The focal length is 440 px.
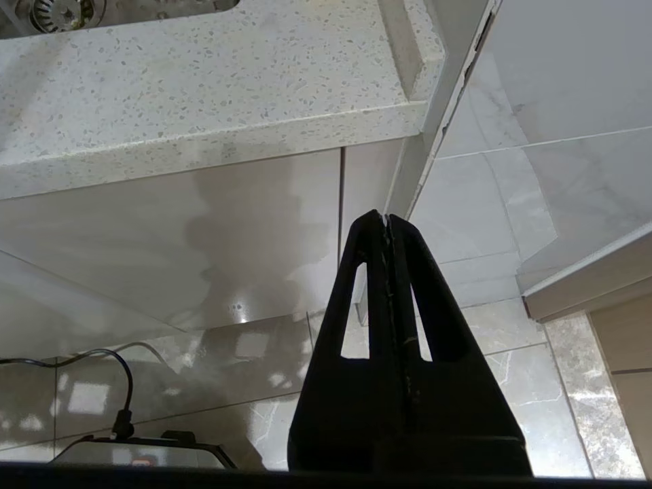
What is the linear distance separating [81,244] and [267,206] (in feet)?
0.650

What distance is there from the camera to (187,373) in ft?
3.482

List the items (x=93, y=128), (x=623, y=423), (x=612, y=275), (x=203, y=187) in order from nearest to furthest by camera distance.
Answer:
(x=93, y=128) < (x=203, y=187) < (x=612, y=275) < (x=623, y=423)

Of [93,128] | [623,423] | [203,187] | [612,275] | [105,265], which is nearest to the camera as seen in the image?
[93,128]

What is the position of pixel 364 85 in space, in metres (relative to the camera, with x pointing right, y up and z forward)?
(0.027, 0.109, 0.300)

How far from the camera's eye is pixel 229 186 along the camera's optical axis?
38.4cm

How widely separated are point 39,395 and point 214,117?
1085 mm

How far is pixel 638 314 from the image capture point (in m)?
0.898

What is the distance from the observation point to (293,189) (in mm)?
415

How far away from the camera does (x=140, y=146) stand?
0.286 metres

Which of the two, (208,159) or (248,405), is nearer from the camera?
(208,159)

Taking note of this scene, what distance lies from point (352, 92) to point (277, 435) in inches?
36.23

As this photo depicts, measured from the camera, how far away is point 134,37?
311mm

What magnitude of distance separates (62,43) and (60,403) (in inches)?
40.22

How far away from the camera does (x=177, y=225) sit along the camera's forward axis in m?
0.458

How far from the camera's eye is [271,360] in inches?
41.77

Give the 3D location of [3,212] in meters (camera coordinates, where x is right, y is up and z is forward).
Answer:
(-0.257, 0.026, 0.358)

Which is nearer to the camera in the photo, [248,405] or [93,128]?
[93,128]

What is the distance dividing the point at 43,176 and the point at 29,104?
4.7 cm

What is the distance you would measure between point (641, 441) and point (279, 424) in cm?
86.3

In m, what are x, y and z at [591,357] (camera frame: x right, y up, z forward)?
(0.665, -0.283, 1.058)

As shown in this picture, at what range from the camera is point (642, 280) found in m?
0.723

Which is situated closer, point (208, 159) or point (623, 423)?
point (208, 159)
